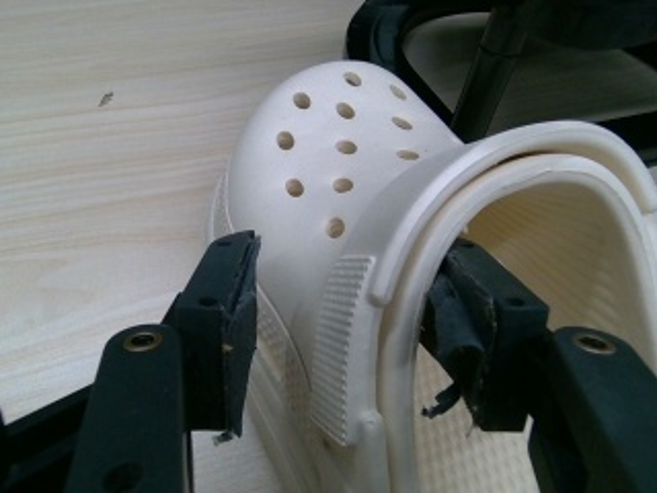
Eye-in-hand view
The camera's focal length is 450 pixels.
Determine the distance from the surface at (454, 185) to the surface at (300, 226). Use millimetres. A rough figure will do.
approx. 60 millimeters

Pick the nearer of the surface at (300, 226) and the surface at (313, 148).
the surface at (300, 226)

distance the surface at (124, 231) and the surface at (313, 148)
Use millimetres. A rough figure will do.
approx. 105 millimeters

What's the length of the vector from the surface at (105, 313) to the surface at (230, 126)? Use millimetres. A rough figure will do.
approx. 133 millimeters

